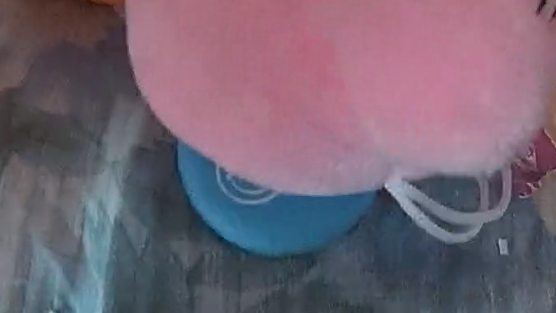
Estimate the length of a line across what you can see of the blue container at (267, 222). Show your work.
Actual span ~ 3.4 cm
Edges: (185, 190), (349, 231)
Span in the image = sqrt((349 - 185)**2 + (231 - 190)**2) = 169 px
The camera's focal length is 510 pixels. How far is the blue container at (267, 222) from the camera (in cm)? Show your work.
Depth = focal length * actual span / span in the image = 510 * 3.4 / 169 = 10.3 cm
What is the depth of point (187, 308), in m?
0.098
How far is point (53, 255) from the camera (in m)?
0.101
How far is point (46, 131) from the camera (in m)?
0.112
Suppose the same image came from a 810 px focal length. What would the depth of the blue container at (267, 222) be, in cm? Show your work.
Depth = focal length * actual span / span in the image = 810 * 3.4 / 169 = 16.3 cm
